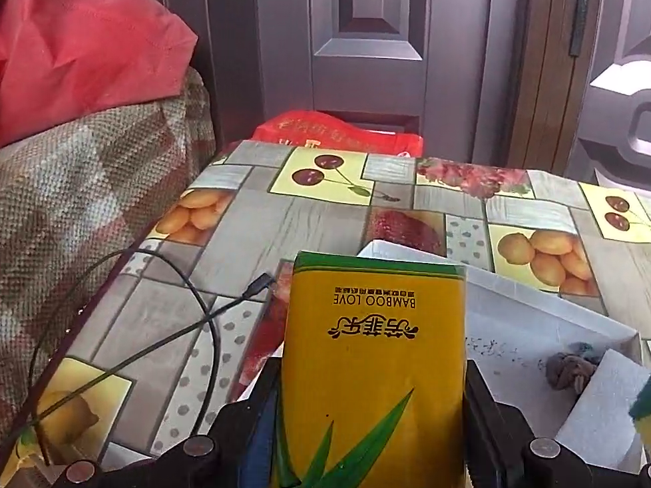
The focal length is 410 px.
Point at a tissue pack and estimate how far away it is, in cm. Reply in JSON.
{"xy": [371, 383], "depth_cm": 9.8}
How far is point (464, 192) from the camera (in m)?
0.49
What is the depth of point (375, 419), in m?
0.09
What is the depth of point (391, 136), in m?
0.79
